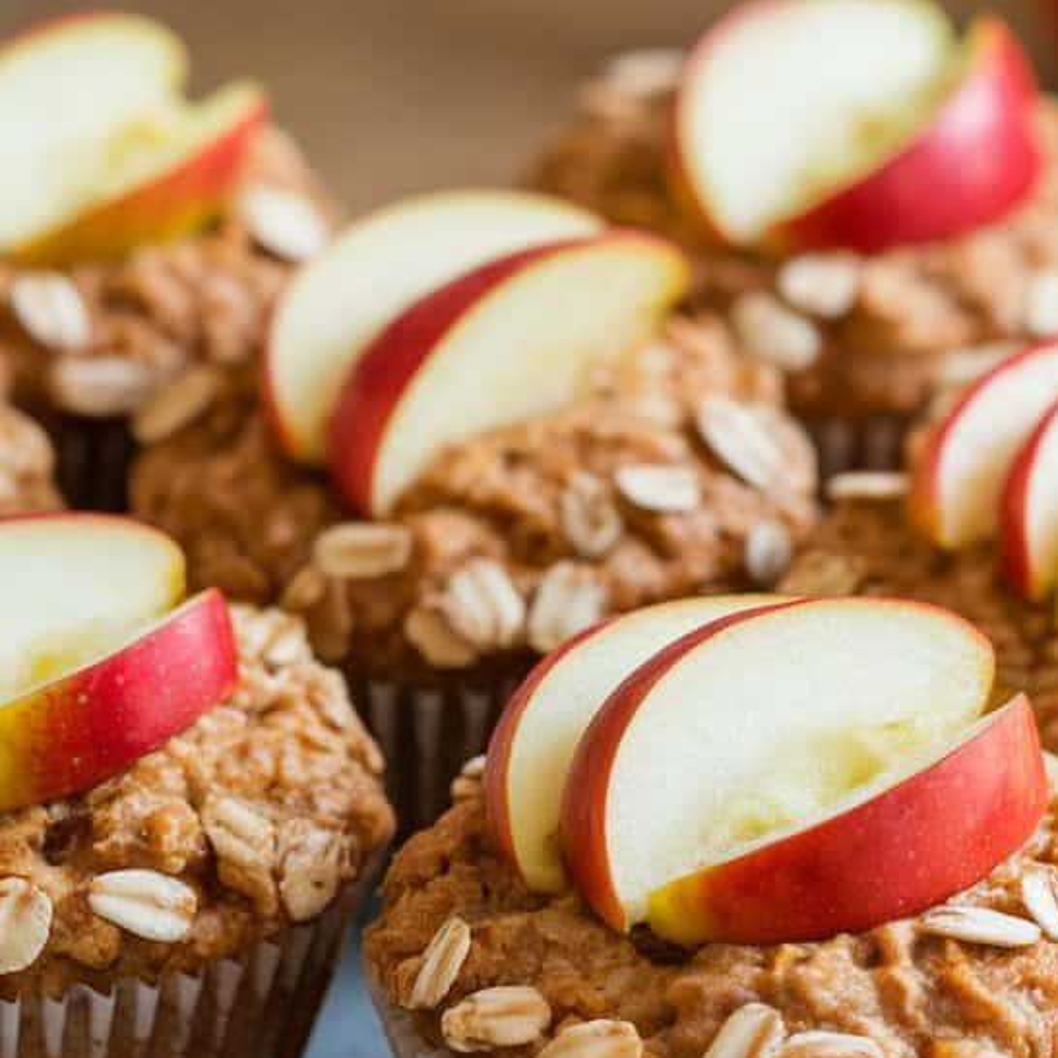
**Give an estimate of the overall length of the apple slice at (756, 731).**
4.3 cm

